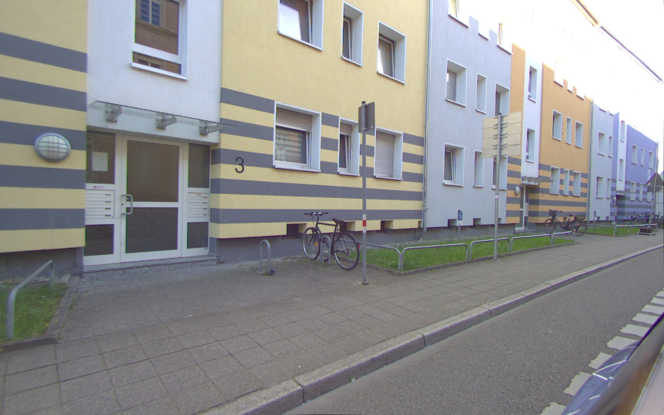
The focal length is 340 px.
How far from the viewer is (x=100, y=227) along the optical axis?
5631mm

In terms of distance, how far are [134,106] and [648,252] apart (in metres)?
15.0

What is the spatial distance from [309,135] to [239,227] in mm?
2935

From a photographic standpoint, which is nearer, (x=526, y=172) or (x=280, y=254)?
(x=280, y=254)

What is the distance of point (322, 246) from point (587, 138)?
21.0 metres

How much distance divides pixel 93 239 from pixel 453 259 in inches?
275

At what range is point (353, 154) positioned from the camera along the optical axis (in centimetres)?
917

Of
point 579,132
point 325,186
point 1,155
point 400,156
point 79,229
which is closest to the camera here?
point 1,155

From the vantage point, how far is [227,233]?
260 inches

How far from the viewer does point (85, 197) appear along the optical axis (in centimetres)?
516

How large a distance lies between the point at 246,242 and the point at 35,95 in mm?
4003

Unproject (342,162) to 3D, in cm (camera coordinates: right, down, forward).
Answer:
(40, -109, 941)

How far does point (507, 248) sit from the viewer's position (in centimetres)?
967

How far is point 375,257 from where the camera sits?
7430 millimetres

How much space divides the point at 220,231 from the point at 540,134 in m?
16.1

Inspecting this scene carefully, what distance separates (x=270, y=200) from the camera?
727 centimetres

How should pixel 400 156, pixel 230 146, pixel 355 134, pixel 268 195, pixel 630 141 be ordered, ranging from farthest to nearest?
pixel 630 141 > pixel 400 156 > pixel 355 134 > pixel 268 195 > pixel 230 146

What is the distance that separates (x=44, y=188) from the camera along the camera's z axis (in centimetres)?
483

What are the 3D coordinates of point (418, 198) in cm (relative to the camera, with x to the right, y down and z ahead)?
(285, -14, 1080)

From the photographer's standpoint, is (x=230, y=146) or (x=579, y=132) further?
(x=579, y=132)

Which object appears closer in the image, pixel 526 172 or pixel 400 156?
pixel 400 156

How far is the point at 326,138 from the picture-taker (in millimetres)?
8221

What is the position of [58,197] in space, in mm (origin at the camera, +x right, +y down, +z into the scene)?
(-3867, -86, 4944)
